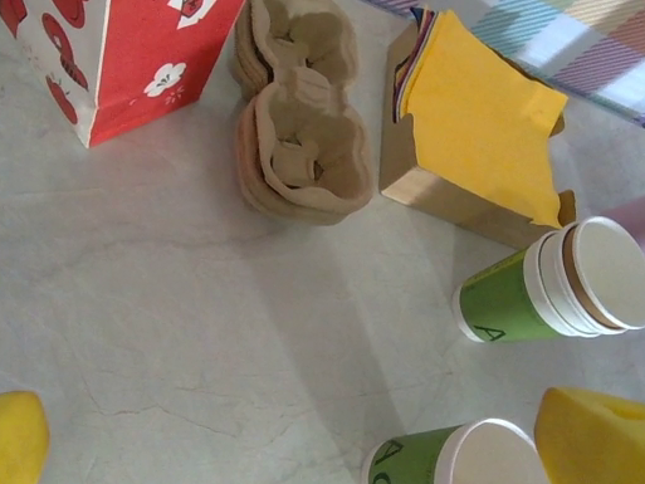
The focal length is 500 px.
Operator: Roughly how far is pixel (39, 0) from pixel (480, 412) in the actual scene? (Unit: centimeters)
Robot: About 47 cm
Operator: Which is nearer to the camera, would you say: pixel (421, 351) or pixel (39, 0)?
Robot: Pixel (39, 0)
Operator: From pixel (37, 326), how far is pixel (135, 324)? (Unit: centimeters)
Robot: About 6 cm
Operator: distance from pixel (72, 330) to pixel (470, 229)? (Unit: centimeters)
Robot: About 39 cm
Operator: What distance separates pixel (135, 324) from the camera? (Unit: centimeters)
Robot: About 33 cm
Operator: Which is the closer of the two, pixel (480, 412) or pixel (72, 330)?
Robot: Pixel (72, 330)
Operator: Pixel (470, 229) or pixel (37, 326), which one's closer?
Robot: Pixel (37, 326)
